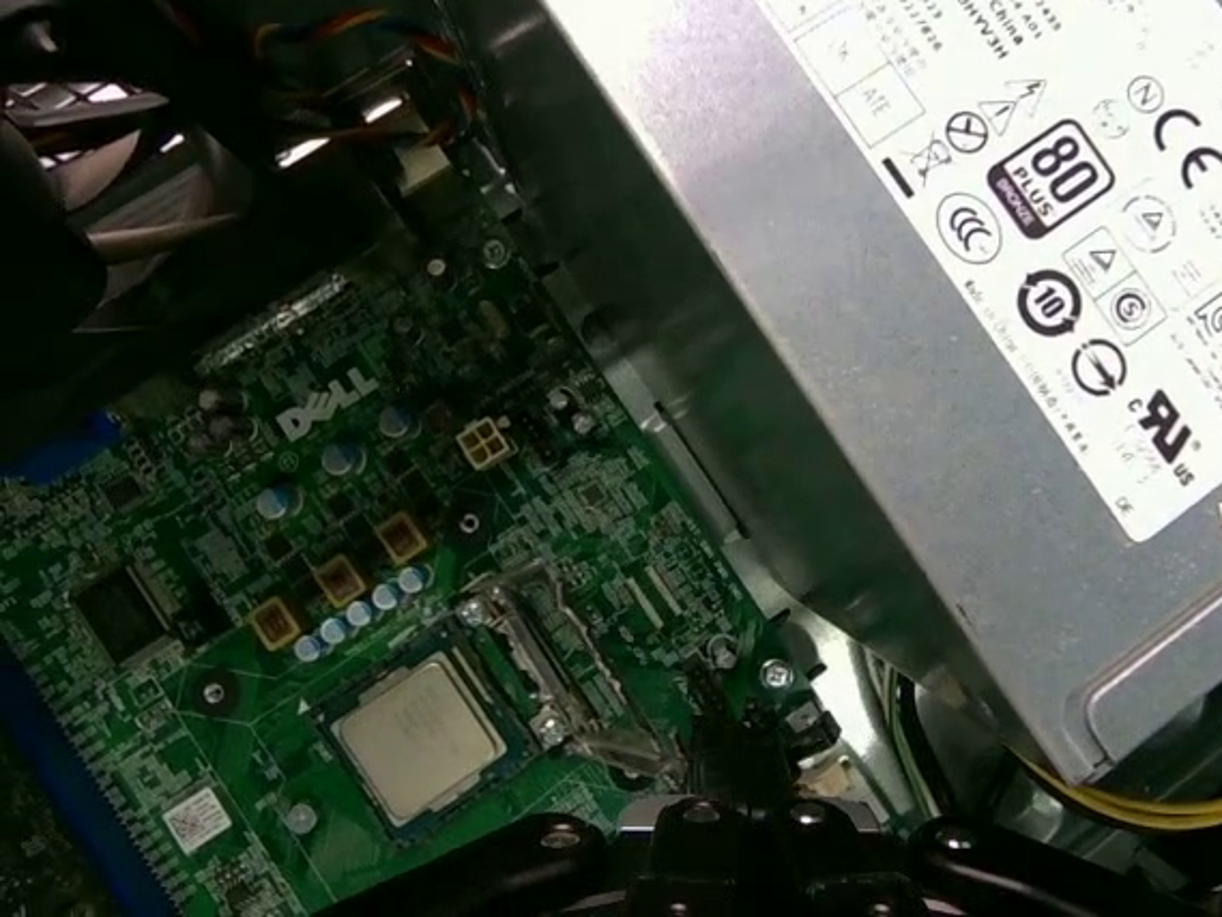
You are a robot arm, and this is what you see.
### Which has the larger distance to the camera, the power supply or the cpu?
That's the cpu.

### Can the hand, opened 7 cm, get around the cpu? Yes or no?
yes

